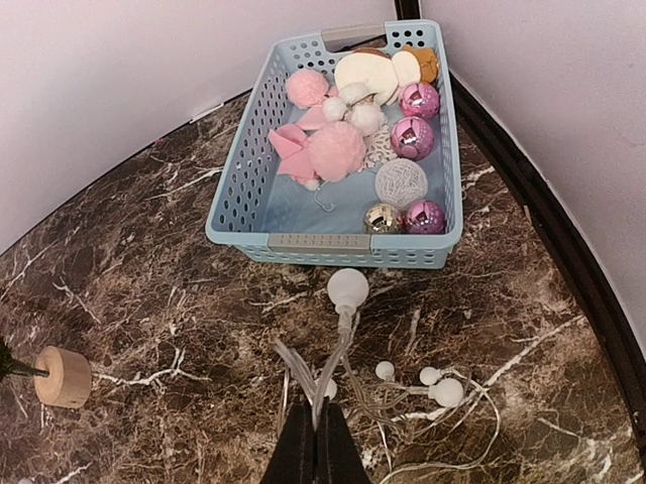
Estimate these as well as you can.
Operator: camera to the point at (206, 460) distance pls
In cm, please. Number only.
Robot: 28.2
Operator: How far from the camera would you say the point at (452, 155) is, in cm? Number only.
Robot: 25.1
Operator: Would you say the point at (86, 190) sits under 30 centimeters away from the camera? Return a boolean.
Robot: False
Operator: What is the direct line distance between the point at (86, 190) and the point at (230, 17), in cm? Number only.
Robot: 39.1
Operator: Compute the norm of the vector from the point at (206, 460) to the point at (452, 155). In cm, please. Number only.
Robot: 35.5
